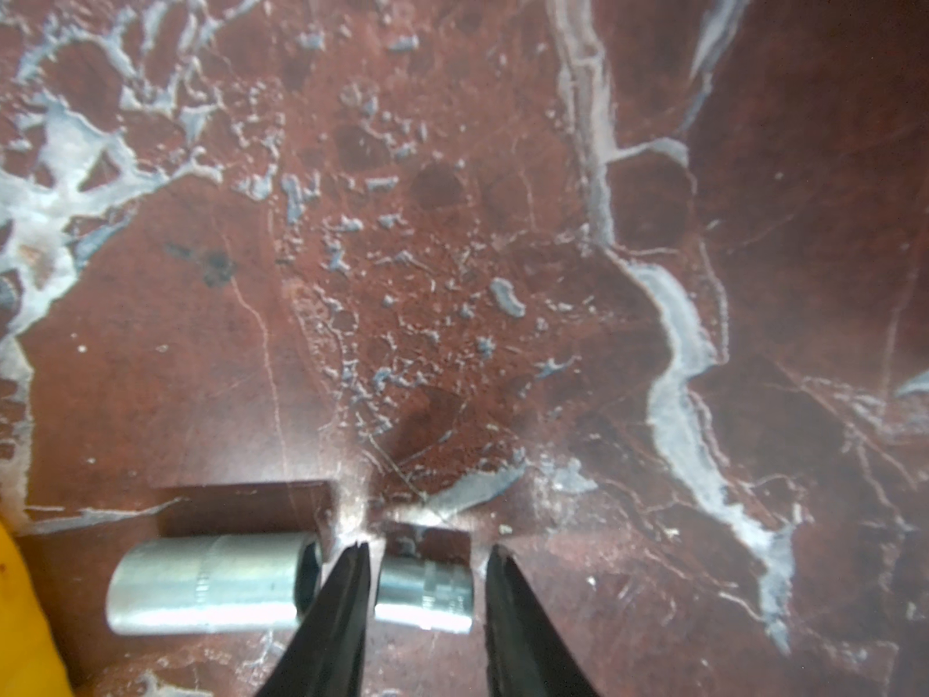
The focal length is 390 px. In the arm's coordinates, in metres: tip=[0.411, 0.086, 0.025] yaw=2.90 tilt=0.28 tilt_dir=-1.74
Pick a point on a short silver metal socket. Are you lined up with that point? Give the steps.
Short silver metal socket: at (422, 594)
Where the gripper would land: (425, 565)
Error right in the image: about 0.000 m
Error up in the image: about -0.005 m
Image right, in the arm's axes = (cos(yaw), sin(yaw)) = (cos(2.90), sin(2.90)) = (-0.971, 0.239)
Image up, in the arm's axes = (-sin(yaw), cos(yaw)) = (-0.239, -0.971)
Move = error right * image right + error up * image up = 0.000 * (-0.971, 0.239) + (-0.005) * (-0.239, -0.971) = (0.001, 0.005) m
Goal = tip + move = (0.411, 0.086) + (0.001, 0.005) = (0.412, 0.091) m
Distance to move = sqrt(0.001^2 + 0.005^2) = 0.005 m
Lined up (within 0.02 m)? 0.005 < 0.02, so yes
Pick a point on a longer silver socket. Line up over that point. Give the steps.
Longer silver socket: at (206, 588)
Where the gripper would land: (425, 565)
Error right in the image: about -0.051 m
Error up in the image: about -0.003 m
Image right, in the arm's axes = (cos(yaw), sin(yaw)) = (cos(2.90), sin(2.90)) = (-0.971, 0.239)
Image up, in the arm's axes = (-sin(yaw), cos(yaw)) = (-0.239, -0.971)
Move = error right * image right + error up * image up = -0.051 * (-0.971, 0.239) + (-0.003) * (-0.239, -0.971) = (0.050, -0.009) m
Goal = tip + move = (0.411, 0.086) + (0.050, -0.009) = (0.461, 0.077) m
Distance to move = sqrt(0.050^2 + (-0.009)^2) = 0.051 m
Lined up to begin with (within 0.02 m)? 0.051 >= 0.02, so no
